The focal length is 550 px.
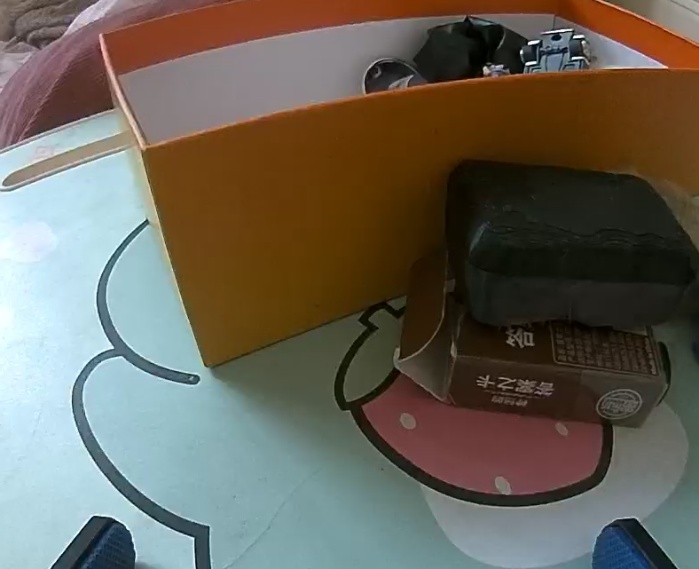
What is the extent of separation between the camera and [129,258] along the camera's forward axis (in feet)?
0.597

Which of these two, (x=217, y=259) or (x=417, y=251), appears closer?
(x=217, y=259)

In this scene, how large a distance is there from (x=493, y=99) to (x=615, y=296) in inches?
2.19

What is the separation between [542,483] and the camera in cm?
11.6

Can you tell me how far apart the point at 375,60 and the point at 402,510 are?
7.85 inches

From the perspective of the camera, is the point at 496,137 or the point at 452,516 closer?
the point at 452,516

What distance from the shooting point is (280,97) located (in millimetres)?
234

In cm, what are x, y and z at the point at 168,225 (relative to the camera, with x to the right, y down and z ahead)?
(-3.9, -1.4, 11.3)

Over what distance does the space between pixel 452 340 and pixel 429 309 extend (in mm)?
12

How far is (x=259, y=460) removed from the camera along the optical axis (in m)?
0.123

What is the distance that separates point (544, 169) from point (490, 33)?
12.9 cm

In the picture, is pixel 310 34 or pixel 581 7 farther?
pixel 581 7

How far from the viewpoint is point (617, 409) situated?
4.89 inches

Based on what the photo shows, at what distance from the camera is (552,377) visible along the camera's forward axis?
0.398ft

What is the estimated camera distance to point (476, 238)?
113mm

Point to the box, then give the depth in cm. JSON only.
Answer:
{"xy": [409, 201], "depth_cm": 13.9}

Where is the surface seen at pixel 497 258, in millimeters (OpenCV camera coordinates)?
(31, -6, 111)

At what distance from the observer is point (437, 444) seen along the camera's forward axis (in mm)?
125
